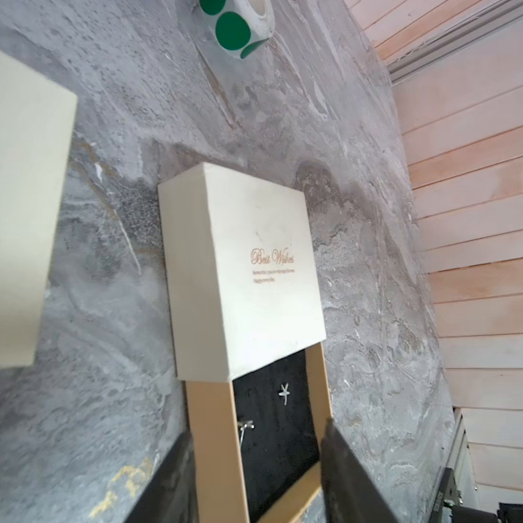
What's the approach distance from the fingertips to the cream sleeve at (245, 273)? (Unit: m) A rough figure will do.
0.07 m

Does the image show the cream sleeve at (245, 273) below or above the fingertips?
above

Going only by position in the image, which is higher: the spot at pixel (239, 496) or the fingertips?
the fingertips

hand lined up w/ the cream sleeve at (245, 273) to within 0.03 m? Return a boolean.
true

